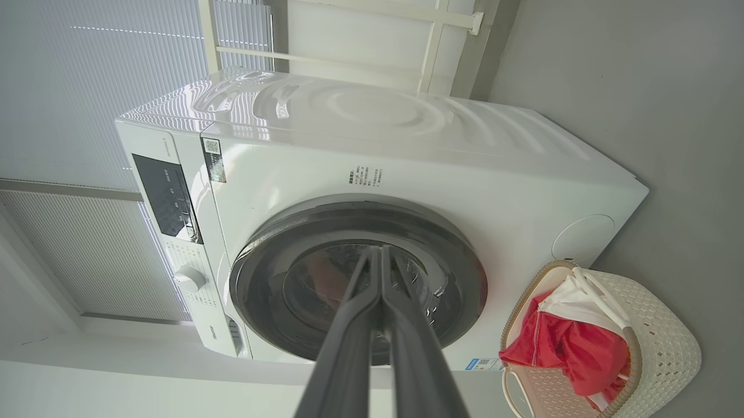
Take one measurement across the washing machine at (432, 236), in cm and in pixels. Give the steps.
Real span ≈ 75.7 cm
Opposite edges: (145, 201), (596, 257)
Apparent span = √((596 − 145)² + (257 − 201)²) = 454 px
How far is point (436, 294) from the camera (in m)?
0.558
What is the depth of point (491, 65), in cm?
99.7
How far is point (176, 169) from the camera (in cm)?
39.7
